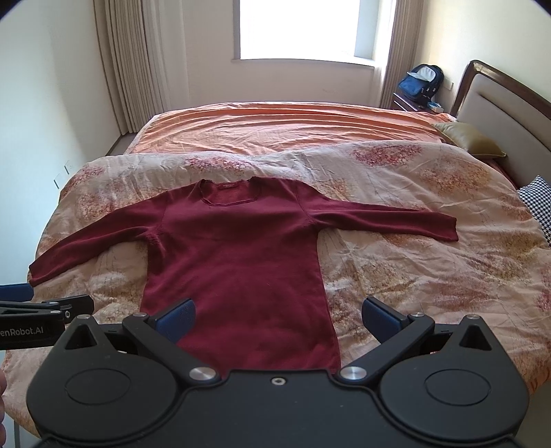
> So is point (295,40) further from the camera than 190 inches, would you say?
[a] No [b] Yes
a
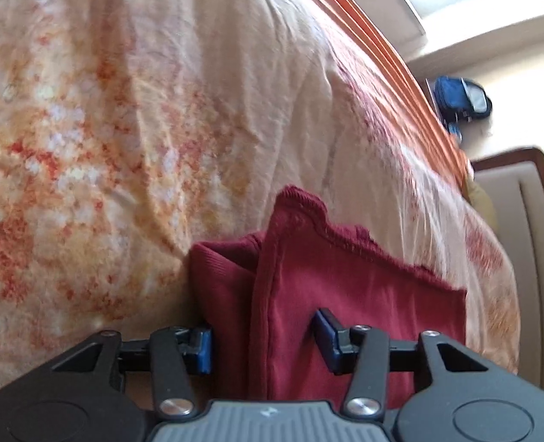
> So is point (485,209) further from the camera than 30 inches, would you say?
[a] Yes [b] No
a
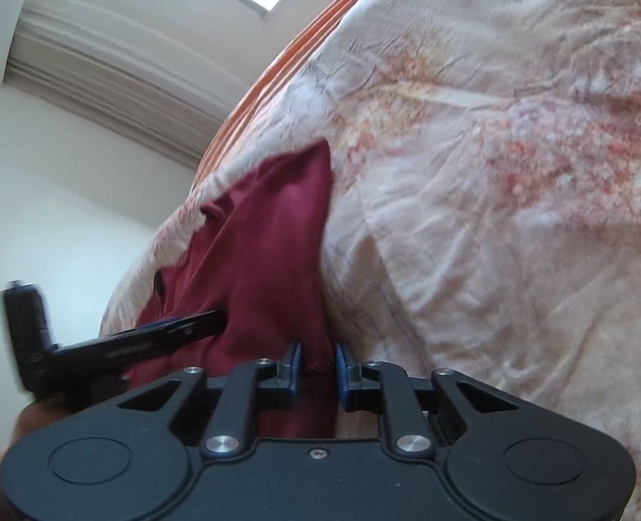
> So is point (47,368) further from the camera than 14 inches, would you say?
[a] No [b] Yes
a
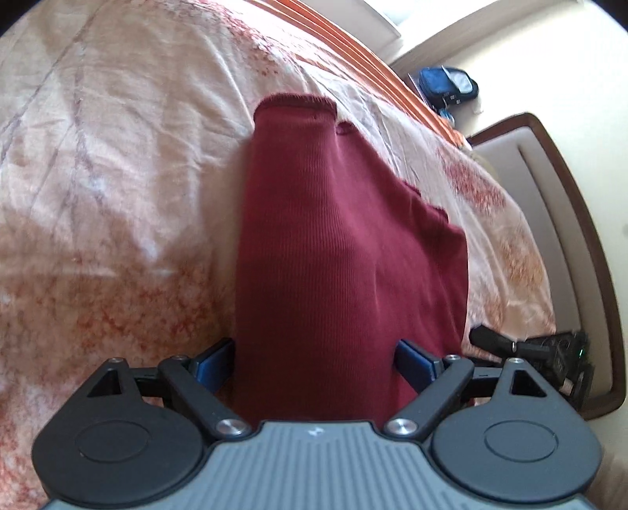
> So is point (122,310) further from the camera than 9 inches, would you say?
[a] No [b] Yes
a
